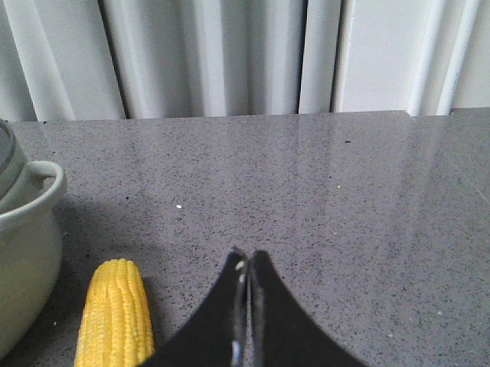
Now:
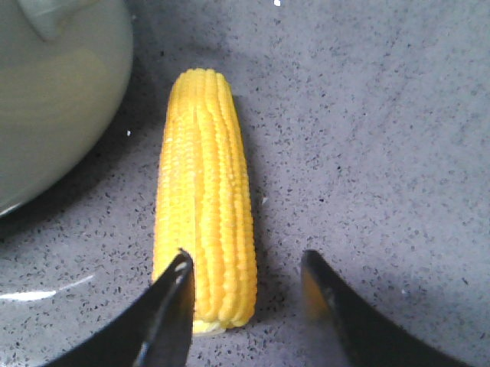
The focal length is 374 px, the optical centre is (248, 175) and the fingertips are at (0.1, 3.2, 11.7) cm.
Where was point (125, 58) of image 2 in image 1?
[54, 263]
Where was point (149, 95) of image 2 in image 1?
[75, 290]
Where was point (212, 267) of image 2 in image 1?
out of view
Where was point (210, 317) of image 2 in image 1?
out of view
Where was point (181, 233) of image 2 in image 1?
out of view
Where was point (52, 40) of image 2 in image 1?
out of view
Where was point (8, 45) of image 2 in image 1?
out of view
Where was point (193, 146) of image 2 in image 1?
[104, 315]
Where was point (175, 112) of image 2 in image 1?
[92, 294]
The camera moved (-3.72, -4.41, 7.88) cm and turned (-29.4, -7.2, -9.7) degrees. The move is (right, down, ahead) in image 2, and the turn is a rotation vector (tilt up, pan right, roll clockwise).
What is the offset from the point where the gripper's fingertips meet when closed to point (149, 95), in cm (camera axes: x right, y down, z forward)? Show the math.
Match in image 1: (75, 290)
Lens distortion: small, but the parallax is too slight for a reliable depth
Estimated depth ~ 27.2 cm
Right of the camera = (x - centre x) * depth / focal length = (149 - 248) * 27.2 / 374 = -7.2 cm
Down from the camera = (y - centre y) * depth / focal length = (95 - 175) * 27.2 / 374 = -5.8 cm
From the fingertips = (right, down, depth) - fingertips = (-7.2, -5.8, 27.2) - (0.1, 3.2, 11.7) = (-7.3, -9.0, 15.5) cm
Would the fingertips close on that exact spot? no
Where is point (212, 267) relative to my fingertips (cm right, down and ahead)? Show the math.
Match in image 1: out of view, so can't triangulate
Estimated depth ~ 16.8 cm
Right of the camera = (x - centre x) * depth / focal length = (212 - 248) * 16.8 / 374 = -1.6 cm
Down from the camera = (y - centre y) * depth / focal length = (267 - 175) * 16.8 / 374 = 4.1 cm
From the fingertips = (right, down, depth) - fingertips = (-1.6, 4.1, 16.8) - (0.1, 3.2, 11.7) = (-1.7, 0.9, 5.1) cm
Would the fingertips close on that exact spot? no
